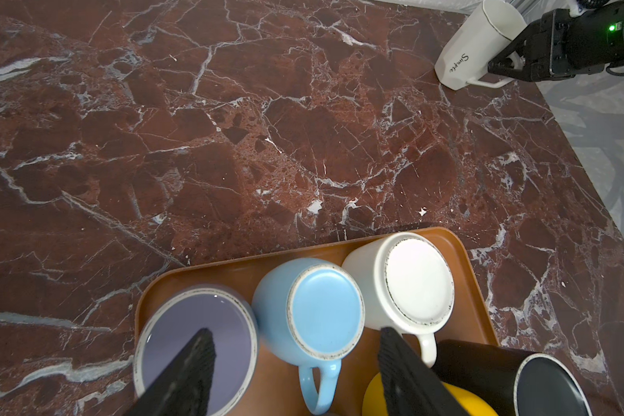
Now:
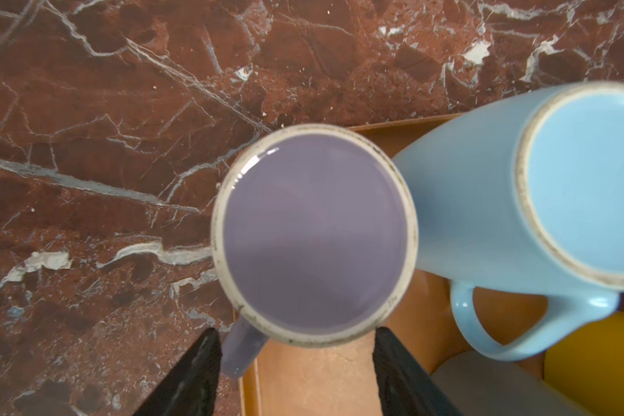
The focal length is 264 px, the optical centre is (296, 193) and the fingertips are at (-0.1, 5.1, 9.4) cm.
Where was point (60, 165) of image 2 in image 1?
out of view
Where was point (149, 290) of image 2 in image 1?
[53, 411]
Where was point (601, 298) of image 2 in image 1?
[331, 365]
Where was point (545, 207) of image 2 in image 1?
[299, 324]
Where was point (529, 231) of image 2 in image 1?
[292, 337]
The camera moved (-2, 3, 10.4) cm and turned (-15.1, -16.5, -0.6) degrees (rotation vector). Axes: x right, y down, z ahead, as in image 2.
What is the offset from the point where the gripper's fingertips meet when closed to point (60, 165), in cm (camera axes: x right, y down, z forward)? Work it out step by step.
In image 1: out of view, so can't triangulate
Depth by eye ≈ 19.0 cm
Right of the camera ≈ -17.1 cm
Down from the camera ≈ -1.9 cm
Offset = (right, down, depth) - fingertips = (-17.1, -1.9, 19.0) - (-0.1, 5.1, 9.4) = (-17.0, -7.0, 9.6) cm
Between the fingers? no
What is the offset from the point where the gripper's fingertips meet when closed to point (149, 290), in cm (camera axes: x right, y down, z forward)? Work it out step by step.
In image 1: (53, 411)
Lens distortion: small, but non-square pixels can throw off triangulation
Depth by eye ≈ 18.0 cm
Right of the camera ≈ -10.1 cm
Down from the camera ≈ 6.2 cm
Offset = (right, down, depth) - fingertips = (-10.1, 6.2, 18.0) - (-0.1, 5.1, 9.4) = (-10.0, 1.1, 8.6) cm
Between the fingers? no
